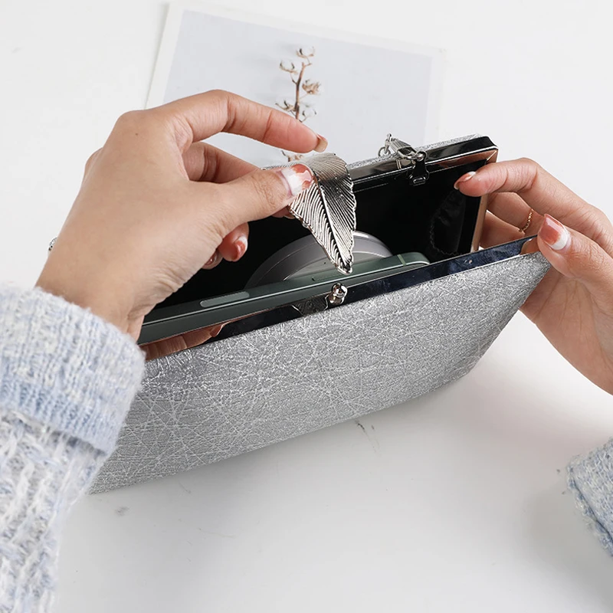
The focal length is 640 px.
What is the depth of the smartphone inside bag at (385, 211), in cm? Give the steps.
Edge pixels: (149, 314), (485, 210)
Physical size ≈ 26.0 cm
Apparent size = sqrt((485 - 149)^2 + (314 - 210)^2) = 352 px
Distance = focal length * physical size / apparent size = 640 * 26.0 / 352 = 47.3 cm
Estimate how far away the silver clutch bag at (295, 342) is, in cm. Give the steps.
Edge pixels: (131, 408), (548, 268)
Physical size ≈ 31.6 cm
Apparent size = sqrt((548 - 131)^2 + (408 - 268)^2) = 440 px
Distance = focal length * physical size / apparent size = 640 * 31.6 / 440 = 46.0 cm
